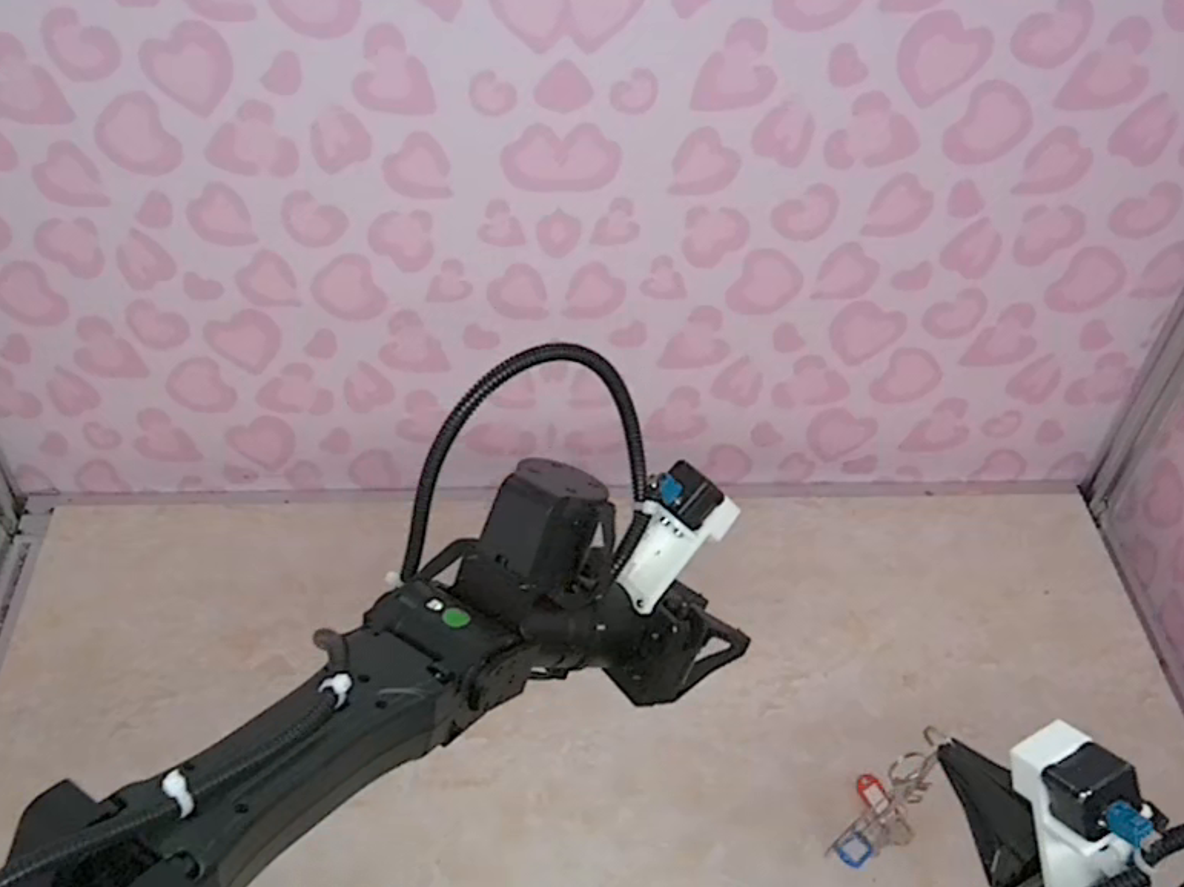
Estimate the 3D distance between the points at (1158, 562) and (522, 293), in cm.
70.6
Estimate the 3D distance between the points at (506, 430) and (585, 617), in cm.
53.1
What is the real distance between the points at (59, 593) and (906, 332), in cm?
88.3
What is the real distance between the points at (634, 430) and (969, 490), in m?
0.711
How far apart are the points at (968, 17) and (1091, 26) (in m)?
0.096
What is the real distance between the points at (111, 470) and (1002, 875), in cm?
96.6
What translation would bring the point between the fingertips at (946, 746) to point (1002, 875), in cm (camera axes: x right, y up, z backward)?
1.3, -6.3, 4.3
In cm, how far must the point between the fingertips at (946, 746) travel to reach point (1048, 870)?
11.2
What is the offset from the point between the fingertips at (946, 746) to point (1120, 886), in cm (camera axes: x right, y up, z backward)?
2.0, -4.2, 14.4
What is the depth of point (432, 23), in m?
0.896
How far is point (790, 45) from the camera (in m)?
0.908
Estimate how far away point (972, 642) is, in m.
1.109
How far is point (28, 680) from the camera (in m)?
1.093
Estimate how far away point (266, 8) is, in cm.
88.5
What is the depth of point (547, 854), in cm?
97.1
